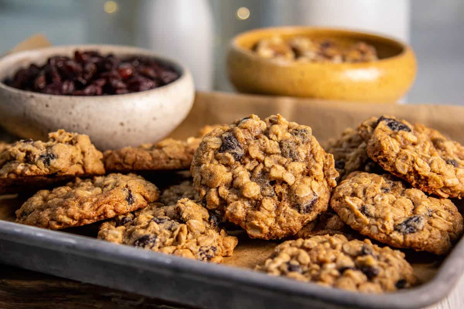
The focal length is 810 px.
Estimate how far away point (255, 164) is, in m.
0.396
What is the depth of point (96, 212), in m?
0.386
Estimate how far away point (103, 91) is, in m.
0.481
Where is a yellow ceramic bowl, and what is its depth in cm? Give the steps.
Pixel: (323, 75)
Edge pixels: (227, 64), (415, 73)
Span in pixels = √((415 - 227)² + (73 - 64)²) = 188 px
Actual span ≈ 13.0 cm
Depth = focal length × actual span / span in pixels = 810 × 13.0 / 188 = 56.0 cm
